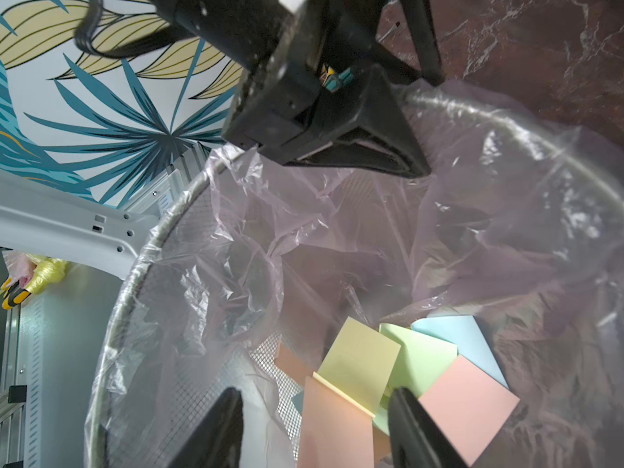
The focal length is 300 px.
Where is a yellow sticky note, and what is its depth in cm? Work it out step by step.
Position in the image: (361, 366)
Opposite edges: (342, 397), (381, 333)
Span in the image = sqrt((381 - 342)^2 + (397 - 333)^2) = 75 px
Real span ≈ 6.1 cm
Depth = focal length * real span / span in the image = 300 * 6.1 / 75 = 24.4 cm
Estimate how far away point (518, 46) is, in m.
0.417
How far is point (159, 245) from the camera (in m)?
0.174
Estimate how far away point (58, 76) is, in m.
0.466
